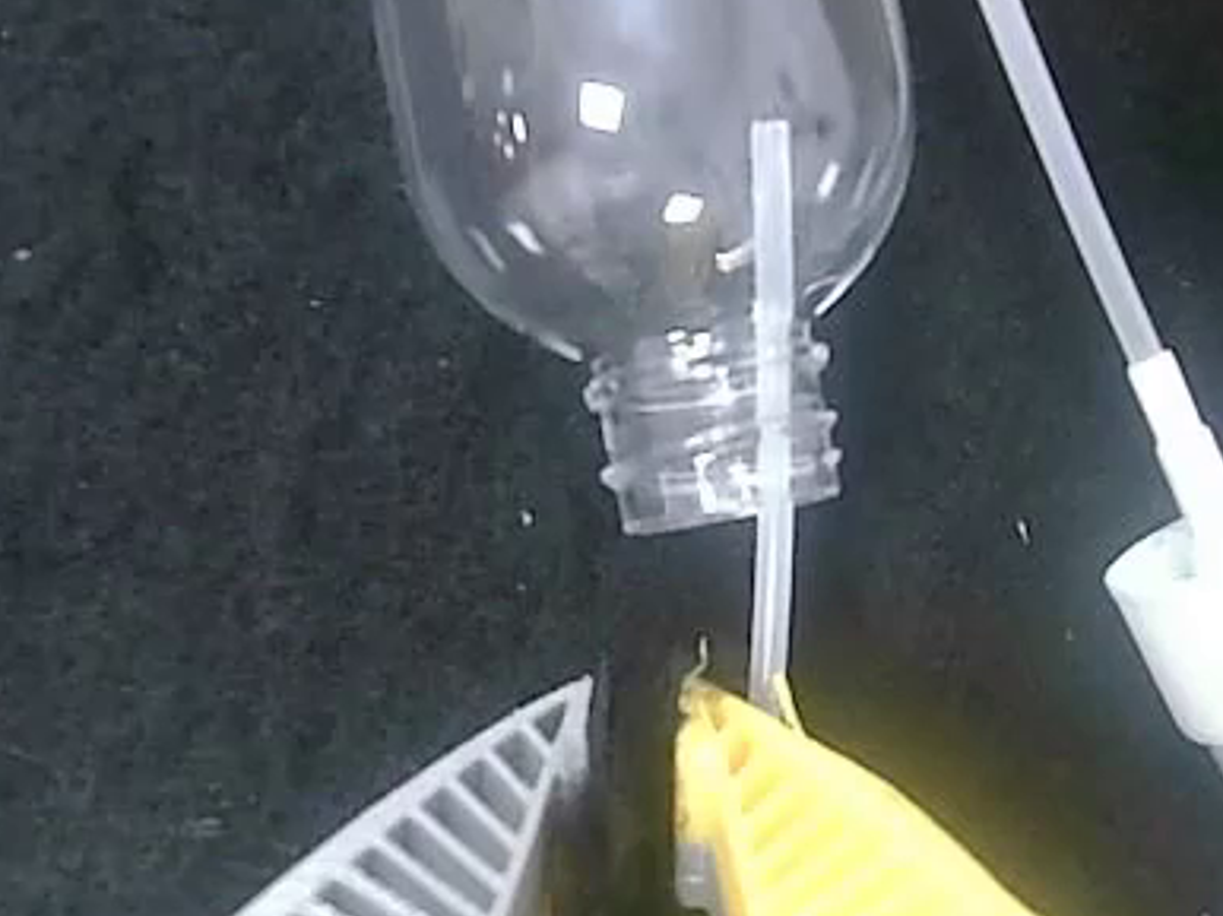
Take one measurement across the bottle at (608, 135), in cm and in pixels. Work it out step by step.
Actual size ≈ 4.3 cm
Edge pixels: (407, 173), (908, 80)
Size in the image = √((908 - 407)² + (173 - 80)²) = 510 px
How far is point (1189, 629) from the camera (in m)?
0.134
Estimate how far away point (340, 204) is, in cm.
14.7
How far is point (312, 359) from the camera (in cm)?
14.5
